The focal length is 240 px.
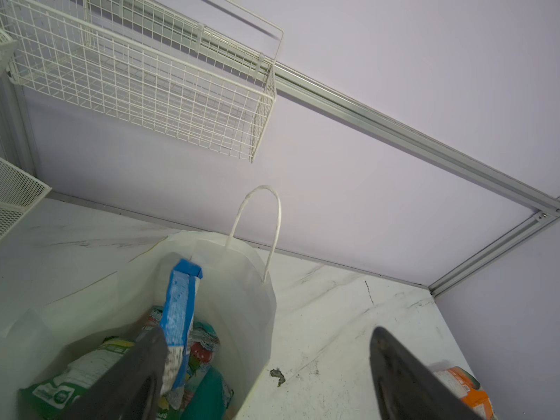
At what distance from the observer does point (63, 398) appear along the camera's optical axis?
0.20 m

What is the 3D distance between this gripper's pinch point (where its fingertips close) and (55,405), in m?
0.23

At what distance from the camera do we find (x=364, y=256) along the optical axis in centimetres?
74.0

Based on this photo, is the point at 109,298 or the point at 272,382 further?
the point at 272,382

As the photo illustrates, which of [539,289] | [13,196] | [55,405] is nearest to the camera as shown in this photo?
[55,405]

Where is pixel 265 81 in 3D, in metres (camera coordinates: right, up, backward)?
(-0.024, 0.191, -0.374)

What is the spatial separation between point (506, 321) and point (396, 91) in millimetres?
697

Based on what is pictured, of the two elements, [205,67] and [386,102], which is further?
[386,102]

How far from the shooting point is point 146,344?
3.19 inches

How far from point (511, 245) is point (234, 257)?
2.728ft

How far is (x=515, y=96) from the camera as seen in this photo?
0.45m

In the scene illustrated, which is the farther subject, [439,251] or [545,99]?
[439,251]

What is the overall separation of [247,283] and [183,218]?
1.221 feet

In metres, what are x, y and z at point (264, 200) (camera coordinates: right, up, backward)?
(-0.039, 0.022, -0.573)

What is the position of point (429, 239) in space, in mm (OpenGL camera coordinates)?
(435, -81, -710)

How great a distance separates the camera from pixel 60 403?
19.8 centimetres

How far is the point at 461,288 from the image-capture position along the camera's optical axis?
0.81 m

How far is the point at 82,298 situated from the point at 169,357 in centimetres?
9.1

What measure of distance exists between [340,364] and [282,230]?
1.027 ft

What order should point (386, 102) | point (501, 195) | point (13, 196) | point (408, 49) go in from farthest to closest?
point (501, 195), point (386, 102), point (408, 49), point (13, 196)

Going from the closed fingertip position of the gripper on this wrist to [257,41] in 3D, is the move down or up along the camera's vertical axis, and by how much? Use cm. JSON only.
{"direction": "up", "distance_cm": 29.4}

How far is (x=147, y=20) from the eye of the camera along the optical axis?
1.049 feet

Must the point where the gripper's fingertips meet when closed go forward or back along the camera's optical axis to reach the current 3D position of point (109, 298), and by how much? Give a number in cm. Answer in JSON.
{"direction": "forward", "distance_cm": 14.6}

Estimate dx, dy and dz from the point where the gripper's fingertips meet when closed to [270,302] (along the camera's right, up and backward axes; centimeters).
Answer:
(-0.6, -4.0, -15.2)

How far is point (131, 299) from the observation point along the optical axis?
11.48 inches

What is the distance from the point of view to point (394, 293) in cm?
74.7

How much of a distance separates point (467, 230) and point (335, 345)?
48.9 cm
